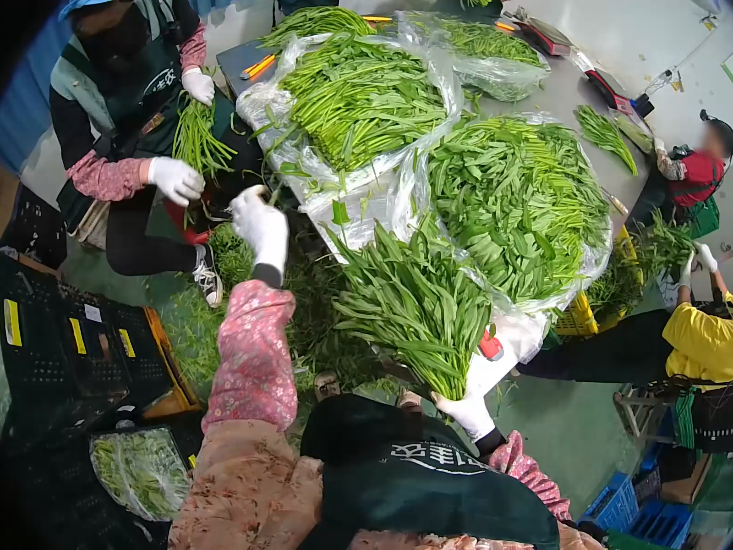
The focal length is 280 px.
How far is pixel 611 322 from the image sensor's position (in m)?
0.828

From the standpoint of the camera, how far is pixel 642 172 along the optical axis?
0.767m

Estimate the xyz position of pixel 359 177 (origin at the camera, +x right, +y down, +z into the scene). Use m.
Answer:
(-0.016, -0.198, 0.550)

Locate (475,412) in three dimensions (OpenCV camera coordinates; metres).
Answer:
(0.171, 0.224, 0.393)

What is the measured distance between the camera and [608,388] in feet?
4.191

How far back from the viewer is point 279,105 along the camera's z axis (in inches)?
23.22

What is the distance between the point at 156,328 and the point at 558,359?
1.778 meters

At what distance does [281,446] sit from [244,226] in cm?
32.5

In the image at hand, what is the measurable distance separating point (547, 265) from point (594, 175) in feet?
1.508

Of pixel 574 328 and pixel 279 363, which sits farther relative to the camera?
pixel 574 328

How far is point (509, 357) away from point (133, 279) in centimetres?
152.4

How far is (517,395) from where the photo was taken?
4.072 ft

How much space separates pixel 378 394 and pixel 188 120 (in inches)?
48.99

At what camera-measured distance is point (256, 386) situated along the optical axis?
0.936 feet

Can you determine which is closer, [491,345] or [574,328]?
[491,345]

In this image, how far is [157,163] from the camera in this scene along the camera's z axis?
0.450m

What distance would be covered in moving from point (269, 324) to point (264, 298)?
3.3cm

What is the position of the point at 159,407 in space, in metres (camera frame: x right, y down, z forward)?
(-0.903, 0.555, 0.862)

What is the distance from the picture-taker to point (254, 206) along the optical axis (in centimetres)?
40.2

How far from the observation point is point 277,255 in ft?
1.279

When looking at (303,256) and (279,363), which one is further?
(303,256)

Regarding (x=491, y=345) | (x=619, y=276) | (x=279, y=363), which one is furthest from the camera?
(x=619, y=276)

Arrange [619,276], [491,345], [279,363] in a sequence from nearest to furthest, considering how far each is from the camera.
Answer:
[279,363] < [491,345] < [619,276]
